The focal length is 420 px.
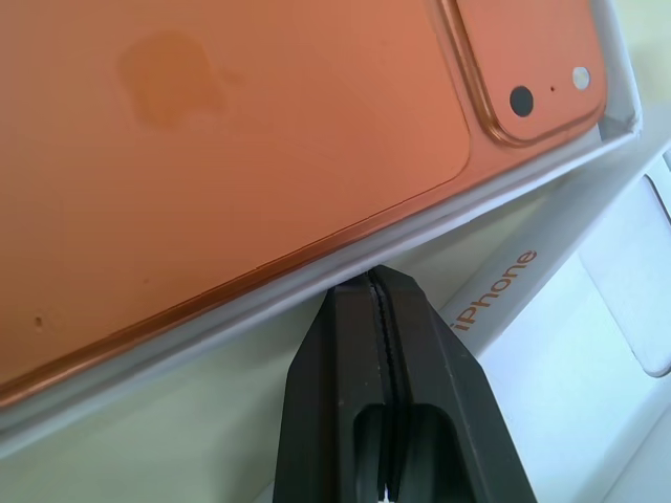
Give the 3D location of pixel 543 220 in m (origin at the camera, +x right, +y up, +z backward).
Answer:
(0.059, 0.008, -0.113)

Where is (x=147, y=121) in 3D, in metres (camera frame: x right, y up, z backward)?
(-0.031, 0.022, -0.071)

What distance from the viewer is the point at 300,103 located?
78mm

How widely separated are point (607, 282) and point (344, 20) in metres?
0.101

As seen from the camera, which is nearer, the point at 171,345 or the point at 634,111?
the point at 171,345

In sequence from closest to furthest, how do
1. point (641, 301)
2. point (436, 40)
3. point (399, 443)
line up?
point (399, 443)
point (436, 40)
point (641, 301)

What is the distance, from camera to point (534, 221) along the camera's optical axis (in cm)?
11.5

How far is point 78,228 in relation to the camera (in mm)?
68

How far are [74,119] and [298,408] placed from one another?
59mm

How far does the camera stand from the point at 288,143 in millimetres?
77

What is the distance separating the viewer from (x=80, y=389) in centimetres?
6.7

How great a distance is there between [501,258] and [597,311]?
0.109ft

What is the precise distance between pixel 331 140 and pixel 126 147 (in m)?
0.037

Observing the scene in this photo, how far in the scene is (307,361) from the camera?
0.218 feet

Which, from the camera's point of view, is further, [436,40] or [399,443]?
[436,40]

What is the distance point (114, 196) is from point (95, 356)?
0.027 meters

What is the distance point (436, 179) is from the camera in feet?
0.293

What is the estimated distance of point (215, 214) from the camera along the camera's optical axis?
0.074 metres

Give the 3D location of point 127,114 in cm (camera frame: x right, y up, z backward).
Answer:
(-3.5, 2.3, -7.0)

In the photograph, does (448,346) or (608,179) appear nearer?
(448,346)

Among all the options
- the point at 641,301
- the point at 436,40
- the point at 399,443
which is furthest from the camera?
the point at 641,301

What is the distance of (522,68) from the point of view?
0.094m
